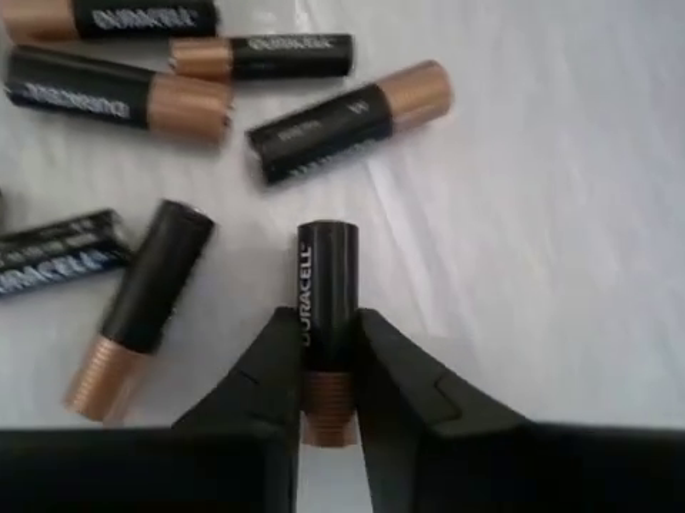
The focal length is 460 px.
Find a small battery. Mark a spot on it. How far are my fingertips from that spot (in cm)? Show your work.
Where the fingertips would meet: at (328, 332), depth ~ 10.9 cm
Small battery: at (347, 123), depth ~ 9.8 cm
Forward = object depth - fingertip depth = 9.8 - 10.9 = -1.1 cm
Right of the fingertips ~ 0.3 cm
Down from the fingertips ~ -4.6 cm
Straight-line distance = sqrt(forward**2 + right**2 + down**2) = sqrt((-1.1)**2 + 0.3**2 + (-4.6)**2) = 4.7 cm
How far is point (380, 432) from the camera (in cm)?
8.1
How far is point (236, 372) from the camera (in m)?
0.073
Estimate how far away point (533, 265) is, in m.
0.109
